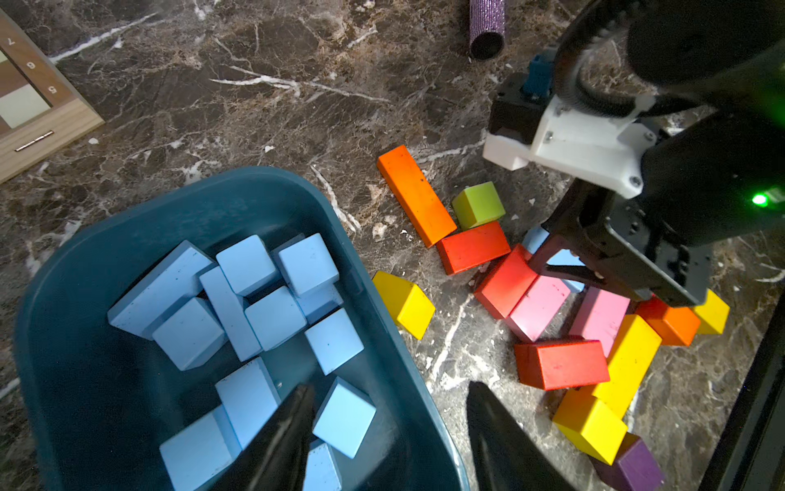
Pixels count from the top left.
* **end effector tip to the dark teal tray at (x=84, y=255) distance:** 0.180 m.
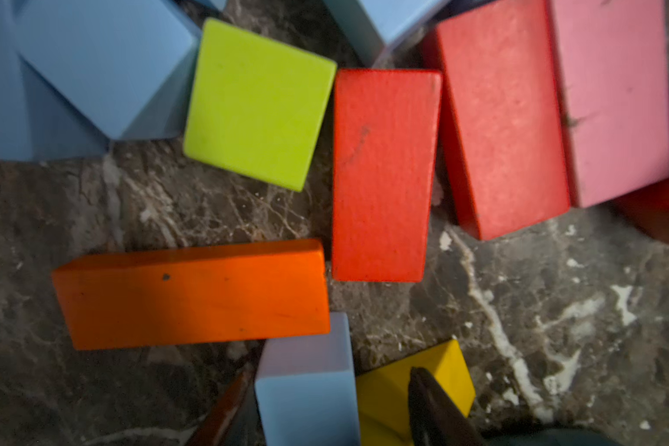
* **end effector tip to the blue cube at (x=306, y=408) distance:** 0.010 m.
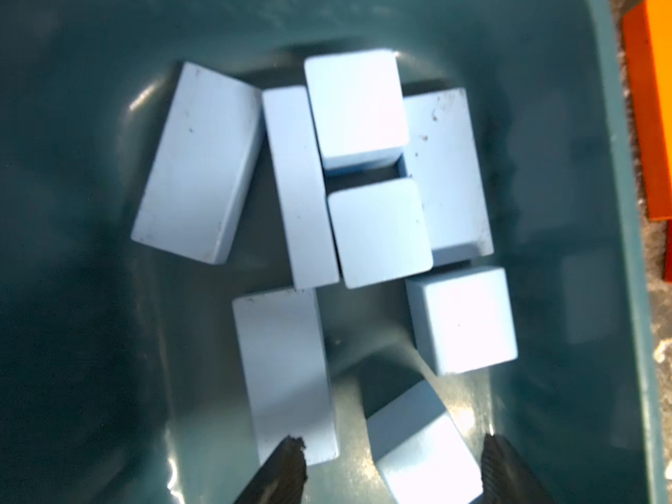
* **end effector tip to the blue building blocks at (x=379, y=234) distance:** 0.059 m.
